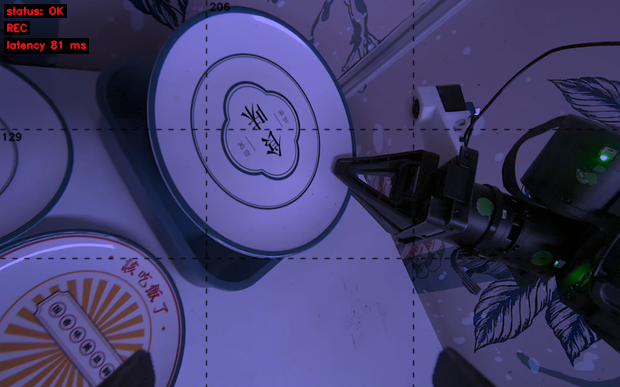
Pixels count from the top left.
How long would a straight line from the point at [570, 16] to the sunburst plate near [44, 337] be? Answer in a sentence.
The direct distance between the point at [570, 16] and the sunburst plate near [44, 337] works out to 76.7 cm.
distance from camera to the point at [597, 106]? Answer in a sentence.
The point at [597, 106] sits 48.6 cm from the camera.
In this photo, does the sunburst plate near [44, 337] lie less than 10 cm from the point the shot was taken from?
No.
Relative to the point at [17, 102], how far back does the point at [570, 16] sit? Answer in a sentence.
The point at [570, 16] is more remote from the camera than the point at [17, 102] by 23.3 cm.
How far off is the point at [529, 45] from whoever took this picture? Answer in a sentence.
From the viewpoint of this photo, the point at [529, 45] is 52.5 cm away.
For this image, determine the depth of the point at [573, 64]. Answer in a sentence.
The distance between the lens and the point at [573, 64] is 49.4 cm.
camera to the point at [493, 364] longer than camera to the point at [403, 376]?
Yes.
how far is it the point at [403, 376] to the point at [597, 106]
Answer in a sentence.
The straight-line distance between the point at [403, 376] and the point at [597, 106] is 51.5 cm.
